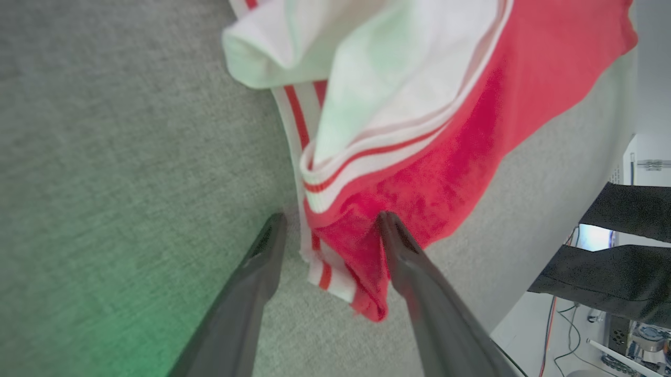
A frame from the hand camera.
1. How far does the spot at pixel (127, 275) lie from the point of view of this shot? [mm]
92 millimeters
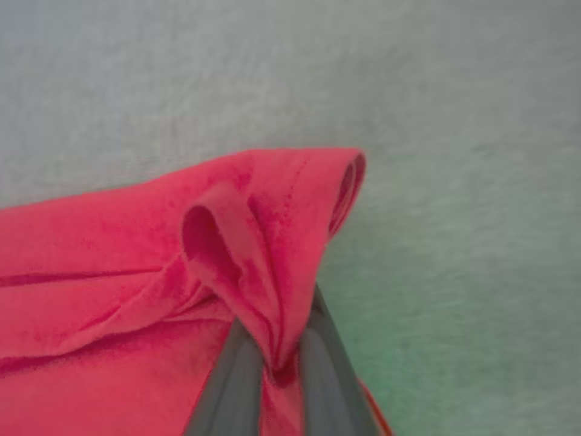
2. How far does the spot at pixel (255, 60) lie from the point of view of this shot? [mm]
165 millimeters
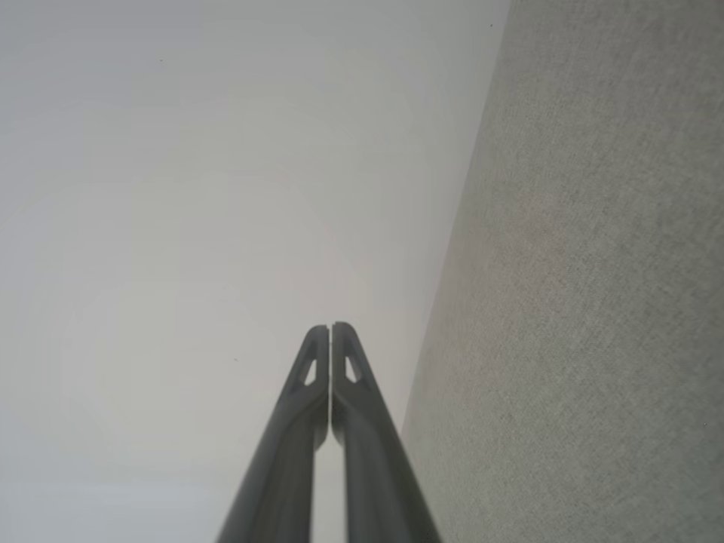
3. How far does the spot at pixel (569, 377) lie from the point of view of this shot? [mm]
225 millimeters
